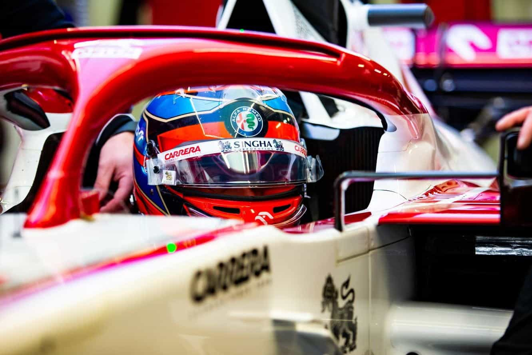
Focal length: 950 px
Operator: What distance separates the surface at (305, 259) from the surface at (60, 208)? (Unit: feet) Roughly is fine. Just the number.
Robot: 1
Operator: What distance separates the surface at (38, 168) from the racing helmet at (223, 155)? (Unit: feet) Roughly is fine. Just the number.
Robot: 1
Operator: Work out whether the surface at (305, 259) or the racing helmet at (223, 155) is the more distant one.
Robot: racing helmet at (223, 155)
Operator: Is the gap between the camera and the helmet visor smaller than 2 ft? Return a boolean.
Robot: False
Operator: Between the surface at (230, 68) and the surface at (38, 168), what's closest to the camera?
Robot: surface at (230, 68)
Operator: What's the distance from my viewpoint to the surface at (60, 208)? (Unit: feet) Roughly is fine. Just the number.
Robot: 3
